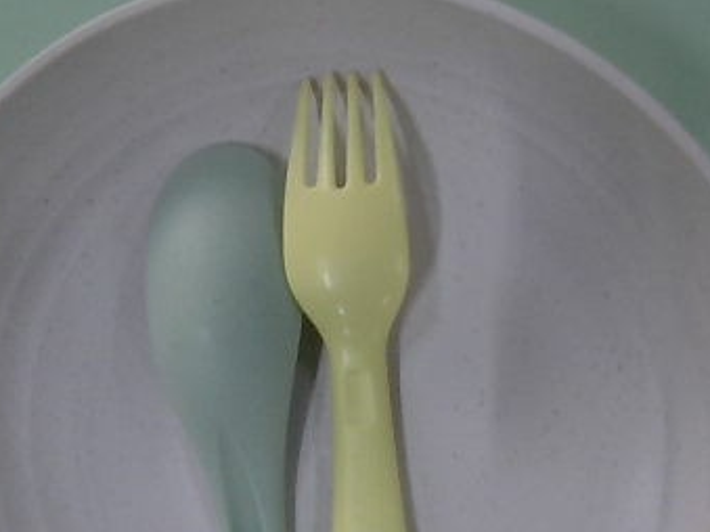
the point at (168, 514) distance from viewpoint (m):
0.227
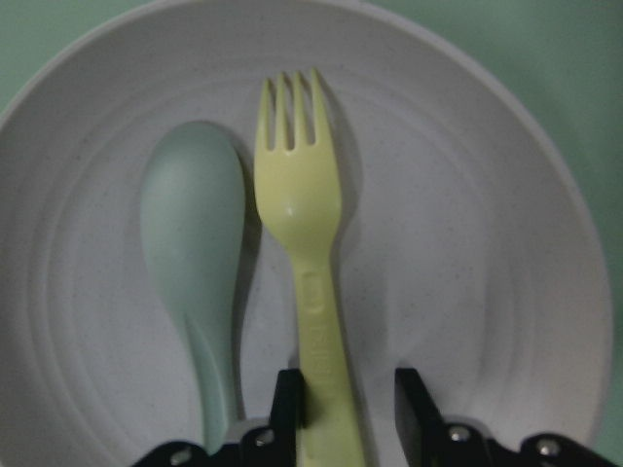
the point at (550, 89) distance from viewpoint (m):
0.136
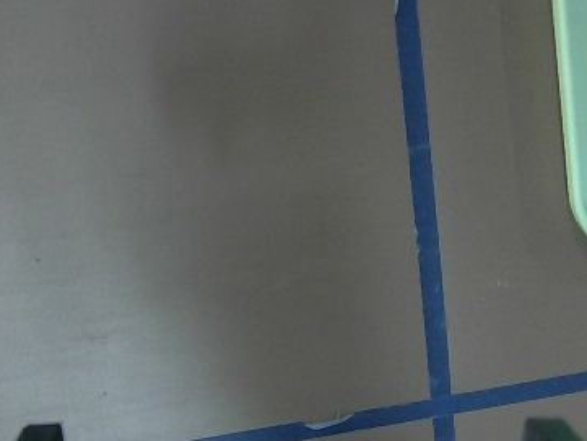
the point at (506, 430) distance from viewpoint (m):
0.363
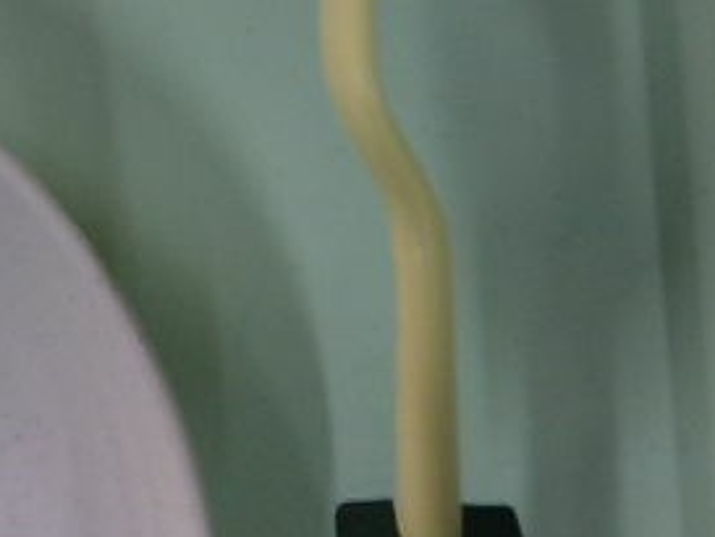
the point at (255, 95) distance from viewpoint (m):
0.187
